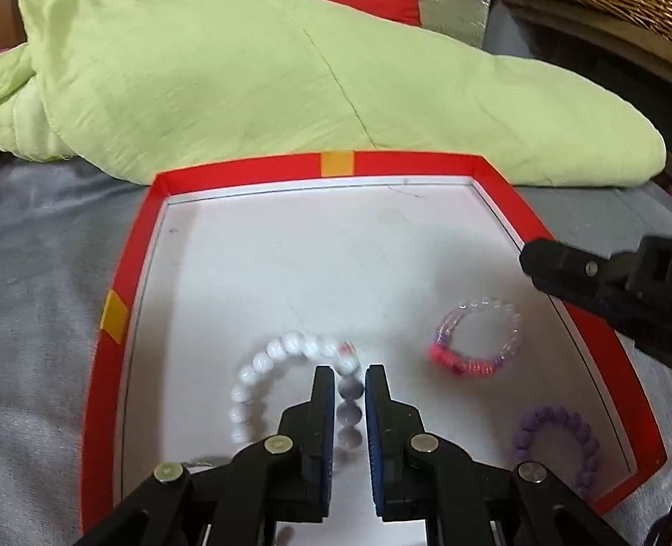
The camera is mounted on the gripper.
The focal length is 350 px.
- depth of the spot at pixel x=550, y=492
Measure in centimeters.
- 5.4 cm.
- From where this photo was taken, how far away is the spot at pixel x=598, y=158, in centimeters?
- 29.0 cm.
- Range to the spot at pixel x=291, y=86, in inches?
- 9.8 in.
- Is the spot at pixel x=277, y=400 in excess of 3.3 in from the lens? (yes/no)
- Yes.
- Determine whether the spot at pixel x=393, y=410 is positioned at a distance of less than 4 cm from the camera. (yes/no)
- No.
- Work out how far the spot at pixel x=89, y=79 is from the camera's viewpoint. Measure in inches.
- 7.9 in.
